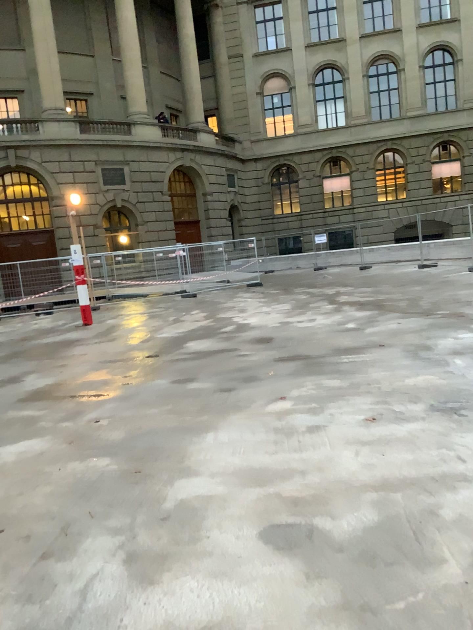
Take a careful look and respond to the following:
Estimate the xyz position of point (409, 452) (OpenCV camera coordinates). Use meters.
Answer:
(1.00, 0.83, 3.02)

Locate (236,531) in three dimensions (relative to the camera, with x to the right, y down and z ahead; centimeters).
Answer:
(1, 101, 237)

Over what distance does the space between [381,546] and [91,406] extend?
10.8 feet

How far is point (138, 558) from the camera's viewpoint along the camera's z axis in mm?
2250

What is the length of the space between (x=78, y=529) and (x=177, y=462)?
82cm

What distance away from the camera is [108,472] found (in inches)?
126

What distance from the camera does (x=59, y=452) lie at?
363 cm

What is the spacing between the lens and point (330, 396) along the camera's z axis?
440cm

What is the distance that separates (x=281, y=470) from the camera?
2.98 metres

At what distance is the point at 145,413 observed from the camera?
14.5 ft

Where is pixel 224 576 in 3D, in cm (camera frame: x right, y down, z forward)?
(-4, 106, 207)

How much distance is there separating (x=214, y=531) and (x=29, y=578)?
800 mm

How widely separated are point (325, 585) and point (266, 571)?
0.25 m

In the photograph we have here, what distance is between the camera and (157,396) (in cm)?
493

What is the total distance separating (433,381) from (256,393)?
5.03 ft

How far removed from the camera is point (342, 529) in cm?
230

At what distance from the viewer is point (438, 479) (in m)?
2.65
